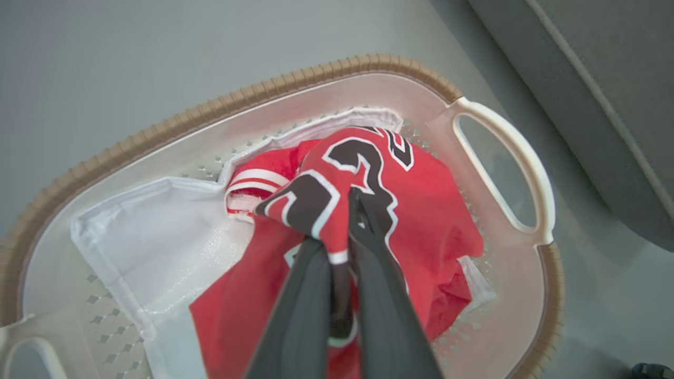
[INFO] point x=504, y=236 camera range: 7.7 in
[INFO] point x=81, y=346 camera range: 5.3 in
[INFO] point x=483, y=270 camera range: 8.5 in
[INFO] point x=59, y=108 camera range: 10.3 in
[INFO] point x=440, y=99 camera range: 7.4 in
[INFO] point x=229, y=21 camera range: 12.6 in
